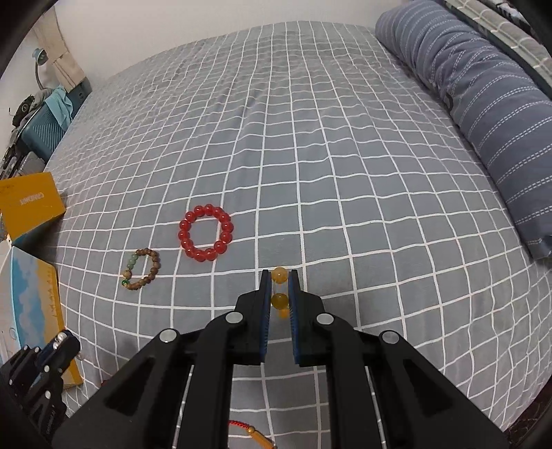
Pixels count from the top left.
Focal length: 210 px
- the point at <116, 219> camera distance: 27.2 cm
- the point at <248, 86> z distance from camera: 42.9 cm
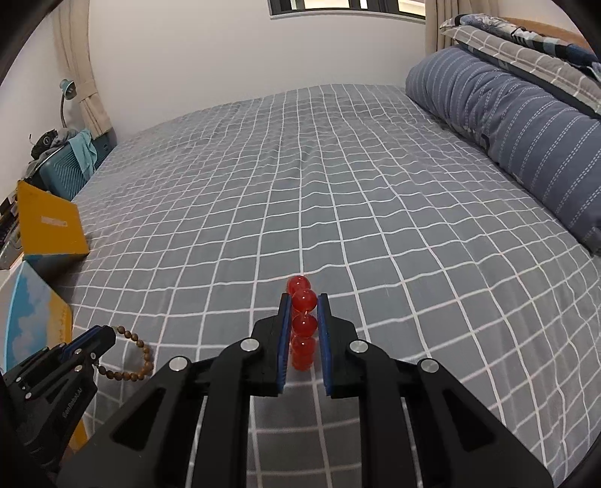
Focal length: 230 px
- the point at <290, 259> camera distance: 25.4 cm
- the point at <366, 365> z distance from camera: 6.4 cm
